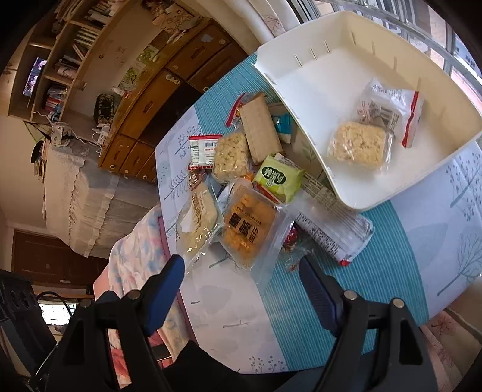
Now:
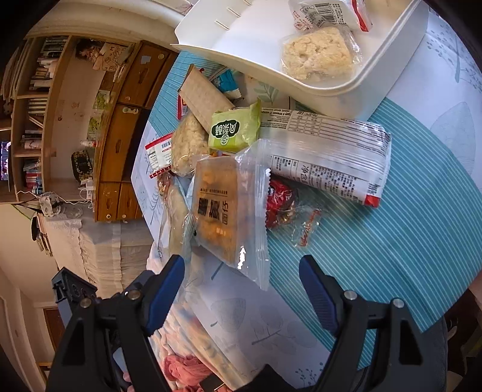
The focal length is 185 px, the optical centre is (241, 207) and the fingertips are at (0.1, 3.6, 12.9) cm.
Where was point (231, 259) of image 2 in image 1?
[247, 265]
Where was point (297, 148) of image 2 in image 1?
[315, 214]
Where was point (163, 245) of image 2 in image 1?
[182, 230]
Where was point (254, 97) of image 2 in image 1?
[299, 148]
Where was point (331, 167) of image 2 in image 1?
[329, 235]
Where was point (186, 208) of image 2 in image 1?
[216, 211]
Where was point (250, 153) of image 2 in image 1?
[287, 207]
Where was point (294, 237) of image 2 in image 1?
[287, 263]
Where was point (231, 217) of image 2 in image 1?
[257, 240]
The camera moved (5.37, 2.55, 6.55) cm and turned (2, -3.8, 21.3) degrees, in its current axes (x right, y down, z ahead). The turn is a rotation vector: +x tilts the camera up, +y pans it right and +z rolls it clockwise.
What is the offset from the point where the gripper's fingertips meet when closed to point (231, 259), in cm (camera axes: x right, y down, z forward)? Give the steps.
Same point in image 1: (247, 265)
Lens distortion: small
Corrected for the turn = (247, 265) rotated by (-2, 3.8, -21.3) degrees = (281, 264)
Shift in x = 281 - 231 = 50 px
Pixels from centre = 281 - 241 = 40 px
Depth = (focal length * move right - pixels from centre * move ahead) / shift = (185 * 5.37 - 40 * 6.55) / 50 = (993.45 - 262) / 50 = 731.45 / 50 = 14.6 cm
Right of the camera = (x - centre x) * depth / focal length = (231 - 241) * 14.6 / 185 = -0.8 cm
Down from the camera = (y - centre y) * depth / focal length = (259 - 207) * 14.6 / 185 = 4.1 cm
From the fingertips = (right, down, depth) - fingertips = (-0.8, 4.1, 14.6) - (0.1, 3.6, 12.9) = (-0.9, 0.5, 1.7) cm
Between the fingers? maybe
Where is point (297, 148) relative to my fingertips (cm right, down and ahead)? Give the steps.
Same point in image 1: (315, 214)
Lens distortion: small
Corrected for the turn = (315, 214) rotated by (-2, 3.8, -21.3) degrees = (328, 190)
Shift in y = 190 - 148 = 42 px
Pixels from centre = 190 - 207 = -17 px
Depth = (focal length * move down - pixels from centre * move ahead) / shift = (185 * 2.55 - (-17) * 6.55) / 42 = (471.75 - (-111.35)) / 42 = 583.1 / 42 = 13.9 cm
Right of the camera: about 4.5 cm
Down from the camera: about -4.8 cm
From the fingertips = (right, down, depth) - fingertips = (4.5, -4.8, 13.9) - (0.1, 3.6, 12.9) = (4.4, -8.4, 1.0) cm
Between the fingers? no
